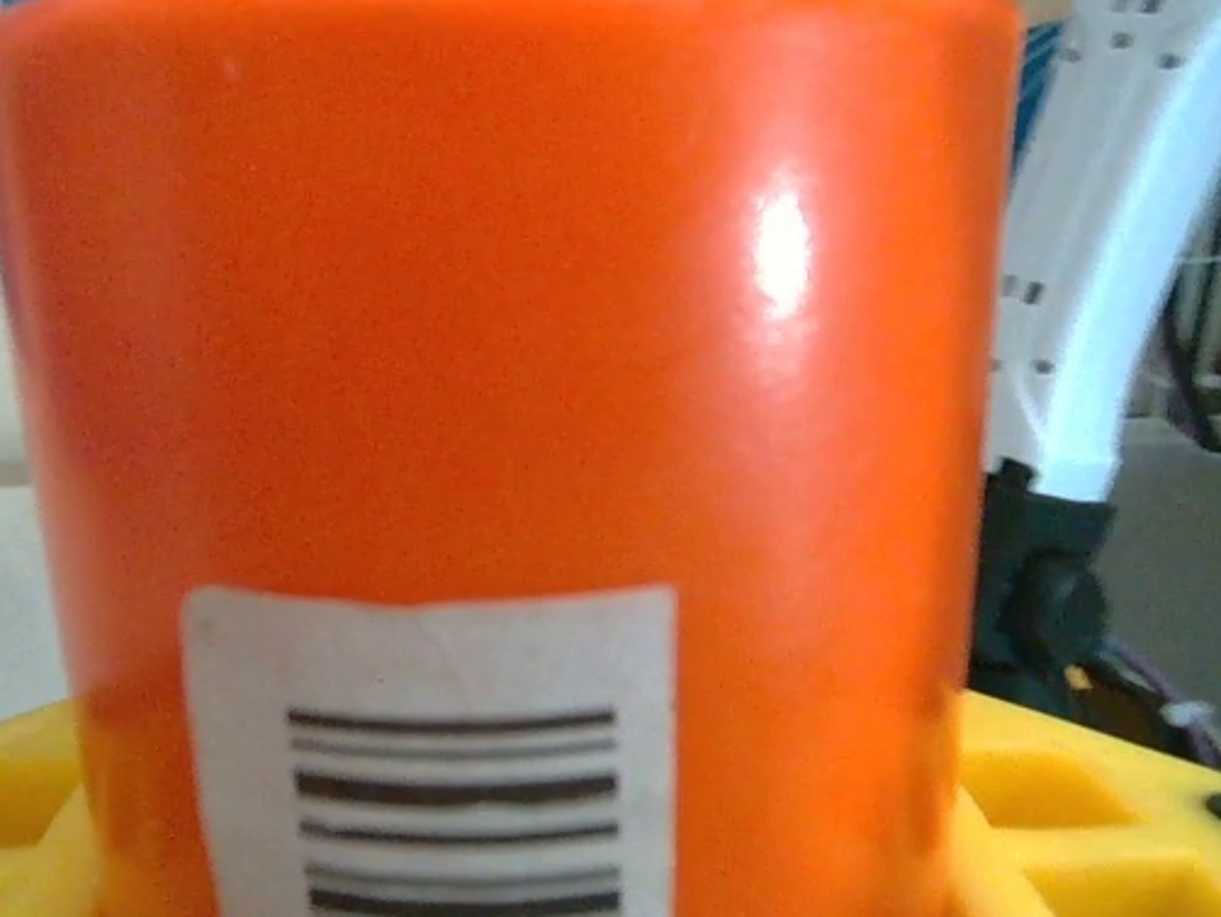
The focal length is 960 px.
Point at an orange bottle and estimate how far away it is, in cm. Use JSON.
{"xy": [497, 147], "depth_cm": 4.4}
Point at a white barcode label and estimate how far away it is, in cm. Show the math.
Pixel: (417, 767)
Endpoints: (195, 760), (672, 760)
Size in the image = 672 - 195 = 477 px
Actual size: about 2.6 cm
Depth = focal length * actual size / size in the image = 960 * 2.6 / 477 = 5.2 cm
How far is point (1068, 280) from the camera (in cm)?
33.3
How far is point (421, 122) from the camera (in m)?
0.04
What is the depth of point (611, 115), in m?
0.04
